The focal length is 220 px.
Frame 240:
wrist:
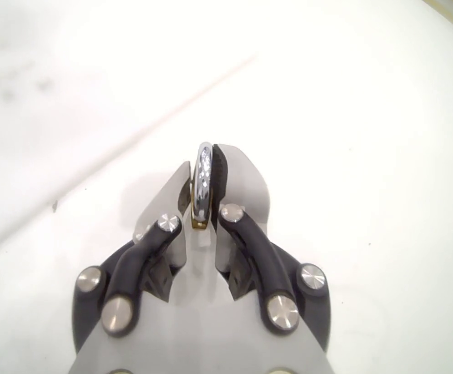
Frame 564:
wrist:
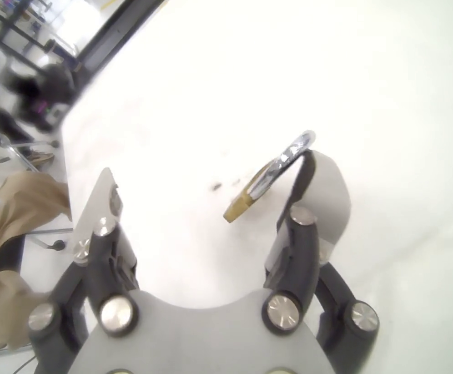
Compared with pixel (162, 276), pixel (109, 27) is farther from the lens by 76.9 cm.
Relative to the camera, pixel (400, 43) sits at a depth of 16.4 cm.
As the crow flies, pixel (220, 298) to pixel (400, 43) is 24.5 cm.
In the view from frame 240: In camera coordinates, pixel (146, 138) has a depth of 15.1 cm.
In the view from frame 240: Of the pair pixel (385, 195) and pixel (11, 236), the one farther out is pixel (385, 195).
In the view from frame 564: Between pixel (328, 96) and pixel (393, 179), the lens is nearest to pixel (393, 179).
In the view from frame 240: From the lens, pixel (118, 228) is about 13.8 cm away.
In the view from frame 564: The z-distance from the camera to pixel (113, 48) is 87.6 cm.
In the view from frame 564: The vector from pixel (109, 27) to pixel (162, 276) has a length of 128.9 cm.
